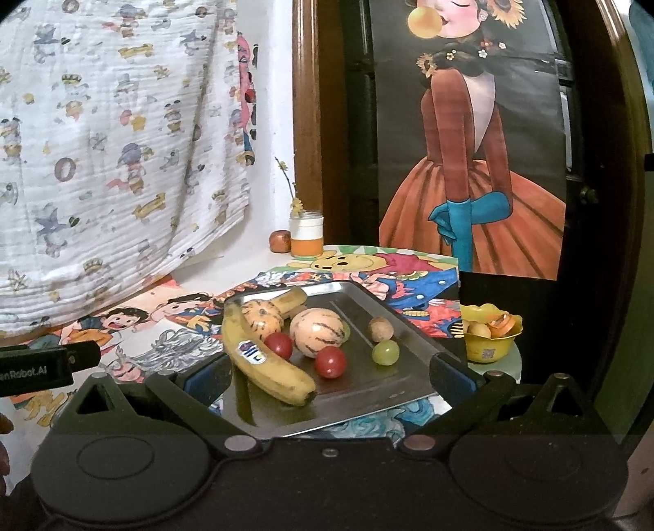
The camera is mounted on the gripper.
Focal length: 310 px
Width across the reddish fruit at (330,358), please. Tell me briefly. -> About 0.028 m, judging by the image.
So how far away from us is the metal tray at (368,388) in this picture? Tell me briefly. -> The camera is 0.251 m from the metal tray at (368,388).
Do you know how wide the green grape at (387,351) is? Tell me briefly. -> 0.026 m
